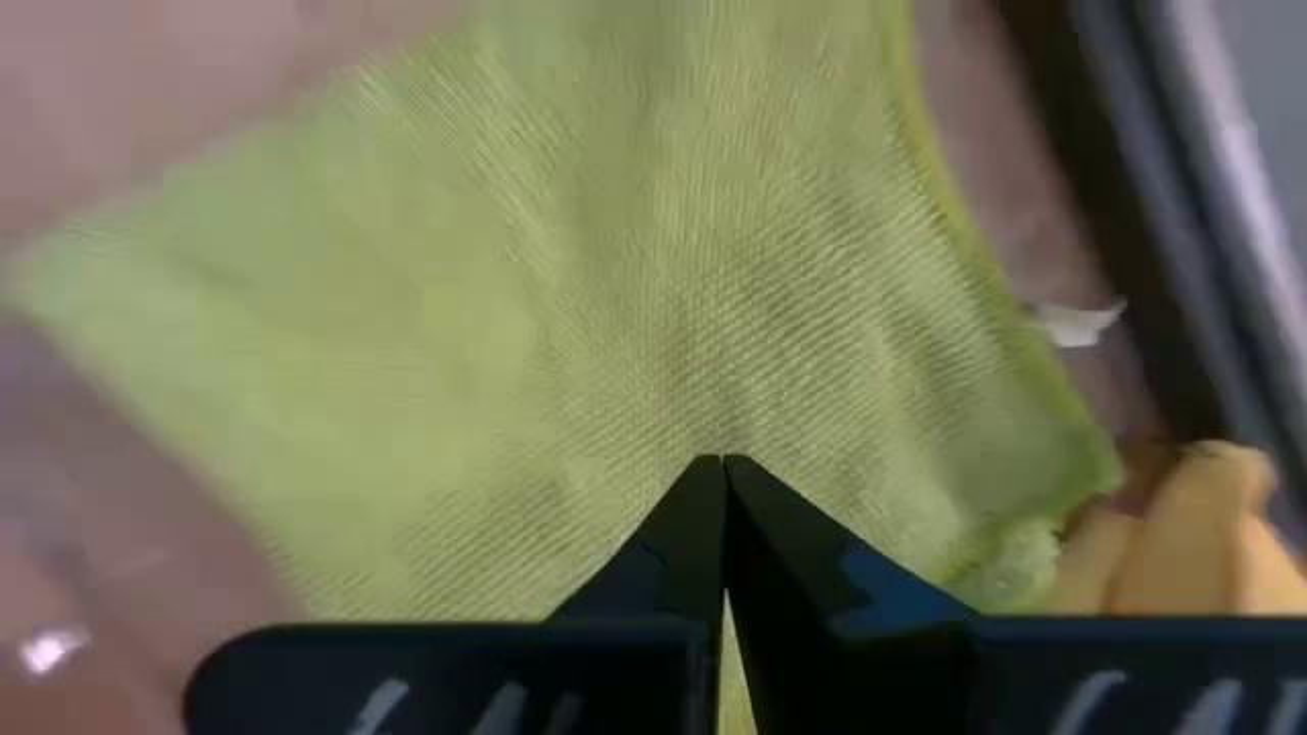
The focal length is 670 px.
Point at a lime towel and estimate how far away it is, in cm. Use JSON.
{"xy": [613, 266], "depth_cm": 14.3}
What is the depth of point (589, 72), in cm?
13.7
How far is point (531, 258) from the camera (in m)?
0.141
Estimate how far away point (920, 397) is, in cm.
15.2
